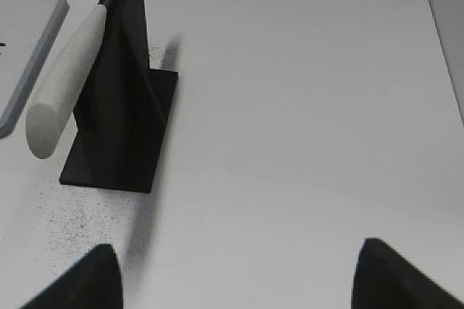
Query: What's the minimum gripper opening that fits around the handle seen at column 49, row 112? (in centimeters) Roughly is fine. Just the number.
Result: 2
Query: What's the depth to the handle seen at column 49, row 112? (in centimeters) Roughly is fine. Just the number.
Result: 26
